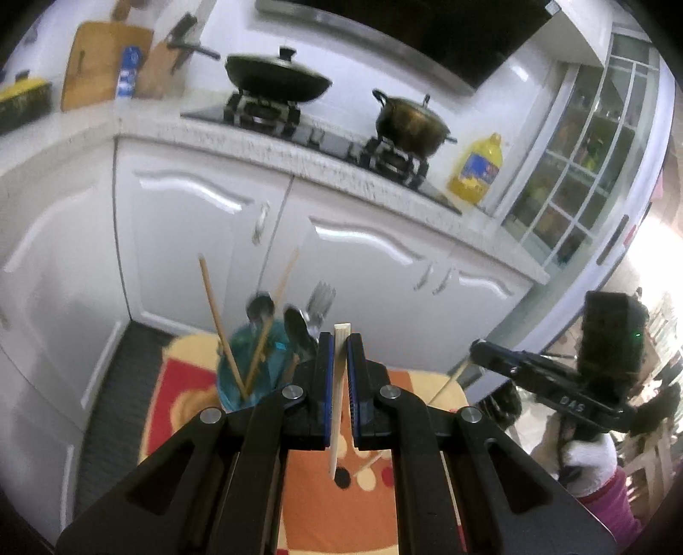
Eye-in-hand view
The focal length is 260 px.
Would point <180, 167> be farther from the viewpoint than the fork near <320, 299>?
yes
Tell me how far into the scene the patterned orange worktop near <324, 503> sits, measured from the camera. Measure in cm. Leave out the unit.
25.8
Measure point <179, 332> to the patterned orange worktop near <324, 503>, straight line. Measure in cm. Leave out the unit.
76.9
